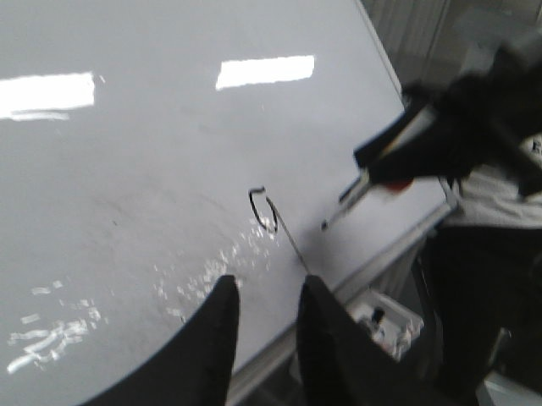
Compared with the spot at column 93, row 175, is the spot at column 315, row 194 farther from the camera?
yes
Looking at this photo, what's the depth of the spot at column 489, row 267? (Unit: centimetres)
97.1
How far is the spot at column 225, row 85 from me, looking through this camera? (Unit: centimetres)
40.4
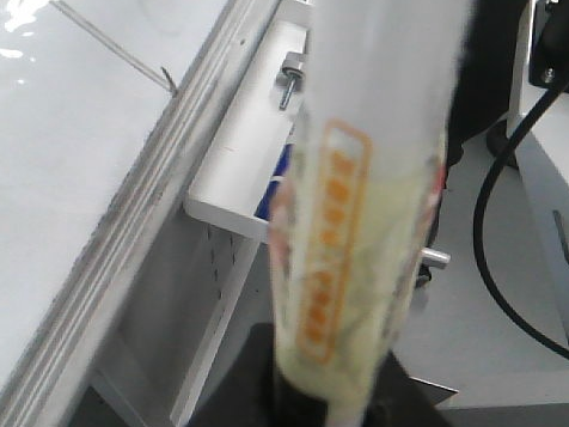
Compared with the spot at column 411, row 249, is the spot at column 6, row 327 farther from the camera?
yes
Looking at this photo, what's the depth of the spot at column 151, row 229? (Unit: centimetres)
20.4
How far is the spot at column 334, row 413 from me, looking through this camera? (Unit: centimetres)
8.1
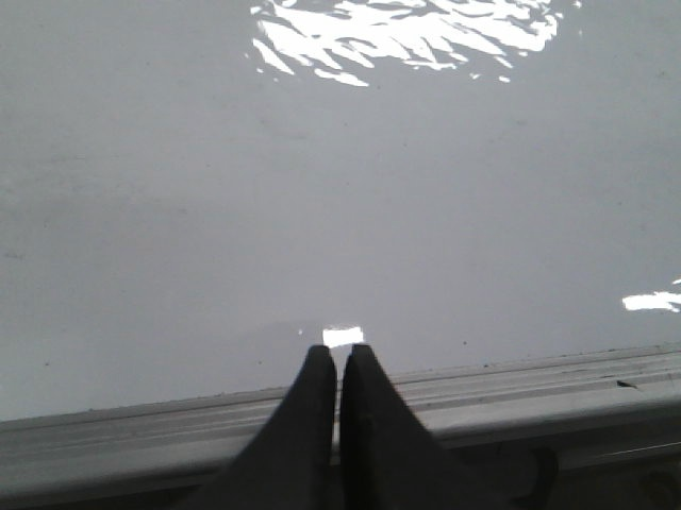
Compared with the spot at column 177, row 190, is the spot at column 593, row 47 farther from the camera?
yes
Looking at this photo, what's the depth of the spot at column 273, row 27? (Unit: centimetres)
20.7
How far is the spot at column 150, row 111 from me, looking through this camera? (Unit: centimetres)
19.2
